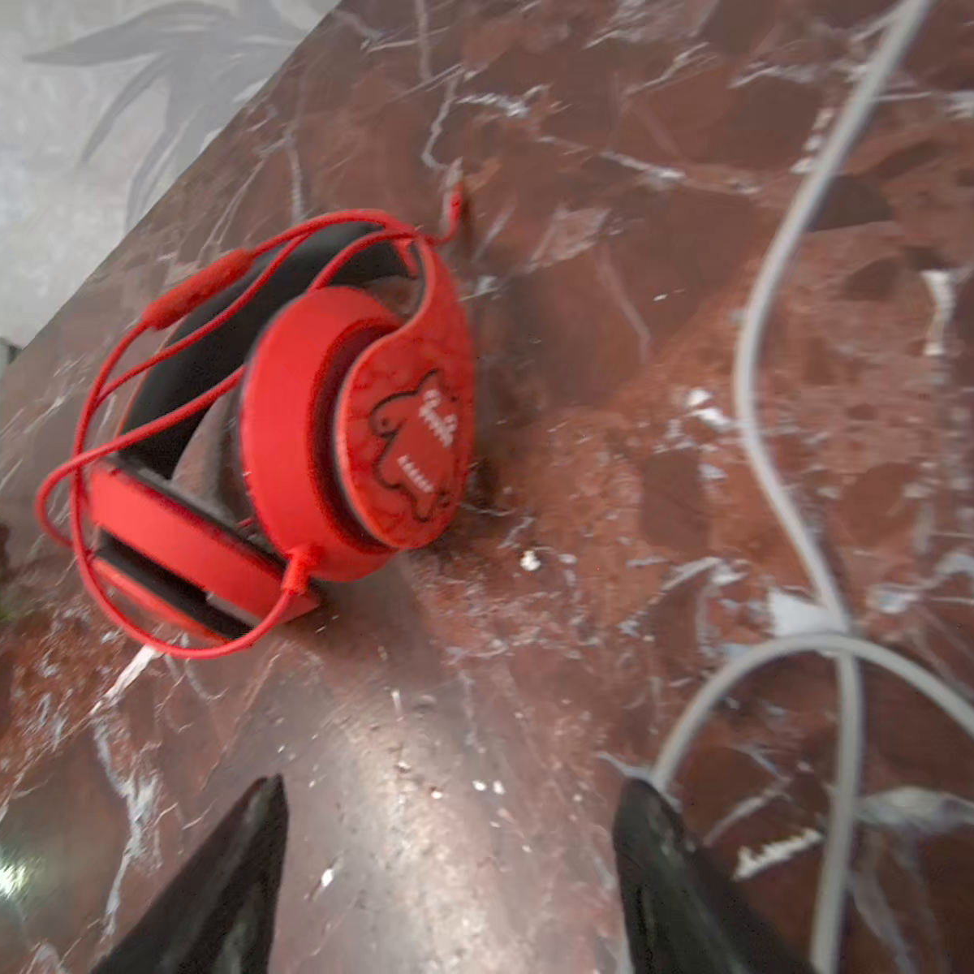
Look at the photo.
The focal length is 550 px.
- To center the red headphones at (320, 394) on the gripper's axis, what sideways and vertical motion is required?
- 3.1 cm to the left, 4.3 cm up
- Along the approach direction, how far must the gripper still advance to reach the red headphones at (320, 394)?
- 8.1 cm
